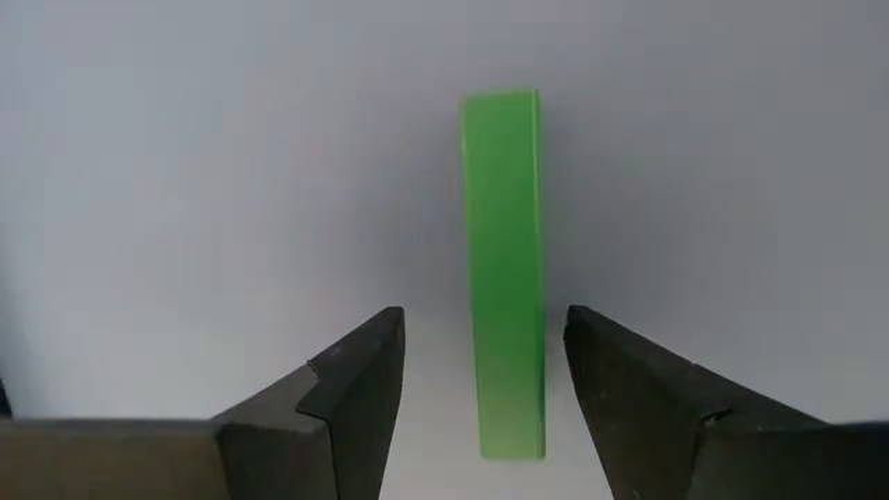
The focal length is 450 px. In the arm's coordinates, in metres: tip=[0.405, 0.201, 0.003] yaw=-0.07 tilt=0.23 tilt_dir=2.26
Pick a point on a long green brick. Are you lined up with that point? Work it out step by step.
Long green brick: pixel (503, 264)
Where the gripper would land: (489, 332)
Error right in the picture ≈ 0.004 m
Error up in the picture ≈ 0.020 m
Picture right, in the arm's axes = (cos(yaw), sin(yaw)) = (cos(-0.07), sin(-0.07)) = (0.998, -0.070)
Picture up, in the arm's axes = (-sin(yaw), cos(yaw)) = (0.070, 0.998)
Move = error right × picture right + error up × picture up = 0.004 × (0.998, -0.070) + 0.020 × (0.070, 0.998) = (0.005, 0.020) m
New position = tip + move = (0.405, 0.201) + (0.005, 0.020) = (0.410, 0.221) m
Length of the move = √(0.005² + 0.020²) = 0.021 m
Lined up (within 0.02 m)? 0.021 ≥ 0.02, so no
